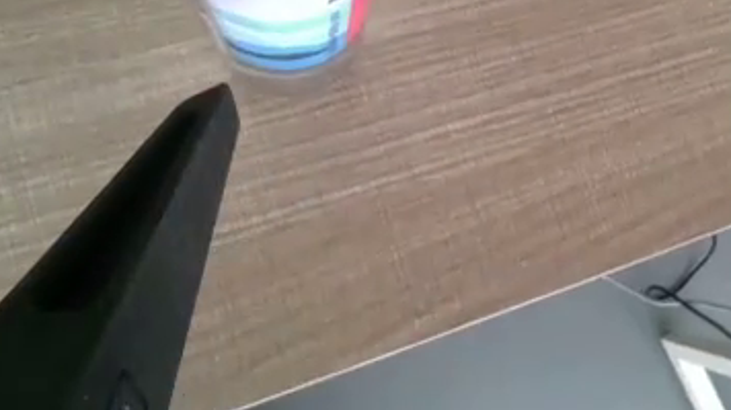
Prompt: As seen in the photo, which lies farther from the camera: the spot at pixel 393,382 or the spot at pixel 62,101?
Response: The spot at pixel 393,382.

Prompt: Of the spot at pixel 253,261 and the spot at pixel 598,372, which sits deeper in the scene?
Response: The spot at pixel 598,372.

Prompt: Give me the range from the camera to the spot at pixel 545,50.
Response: 28.2 cm.

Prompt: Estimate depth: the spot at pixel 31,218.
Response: 25.8 cm.

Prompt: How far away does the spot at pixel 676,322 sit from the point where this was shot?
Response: 103.7 cm.

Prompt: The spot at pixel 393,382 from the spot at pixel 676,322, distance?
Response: 45.9 cm.

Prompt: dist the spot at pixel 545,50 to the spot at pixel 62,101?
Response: 19.4 cm.

